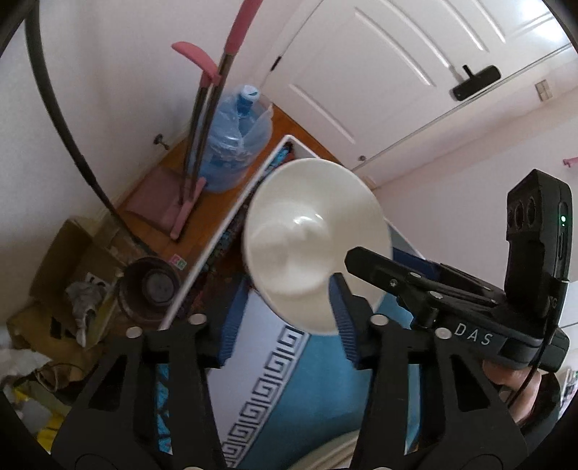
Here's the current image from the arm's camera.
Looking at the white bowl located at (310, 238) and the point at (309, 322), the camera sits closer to the point at (309, 322).
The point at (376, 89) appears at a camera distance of 78.2 centimeters.
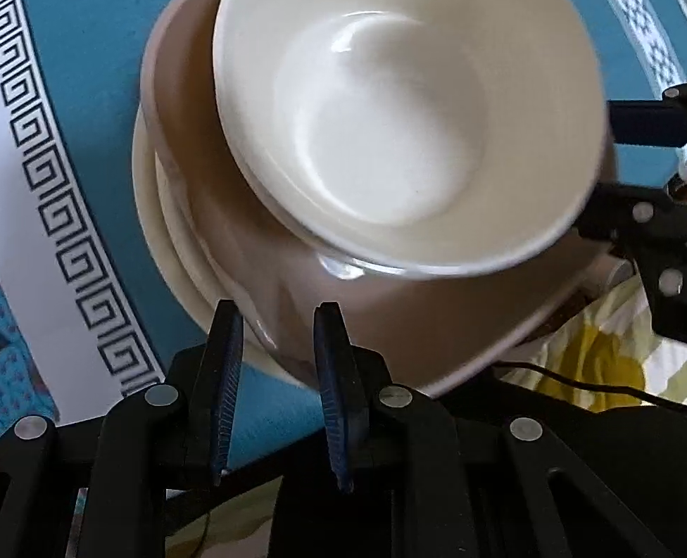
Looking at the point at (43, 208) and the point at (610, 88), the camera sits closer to the point at (43, 208).
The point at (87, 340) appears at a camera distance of 18.9 centimeters.
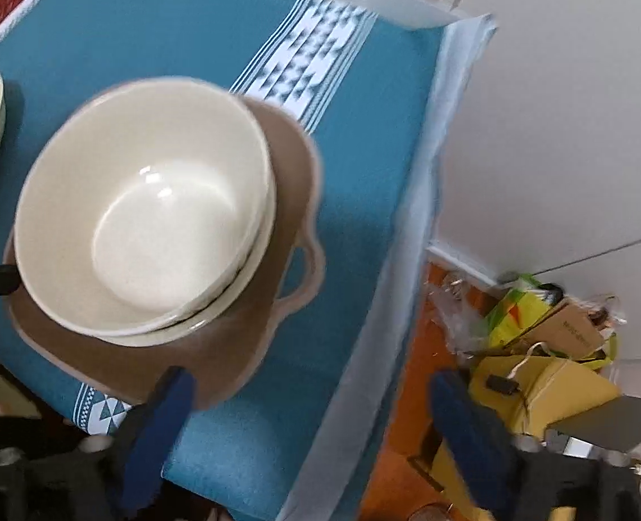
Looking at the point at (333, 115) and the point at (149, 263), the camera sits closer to the point at (149, 263).
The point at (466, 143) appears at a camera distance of 55.4 centimeters.
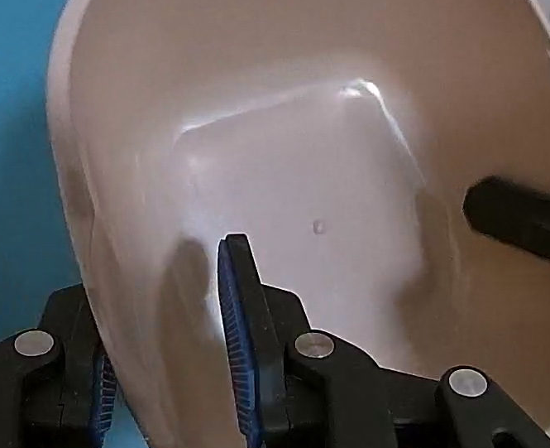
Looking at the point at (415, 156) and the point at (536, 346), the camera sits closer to the point at (536, 346).
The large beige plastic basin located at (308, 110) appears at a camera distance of 18.2 centimeters.
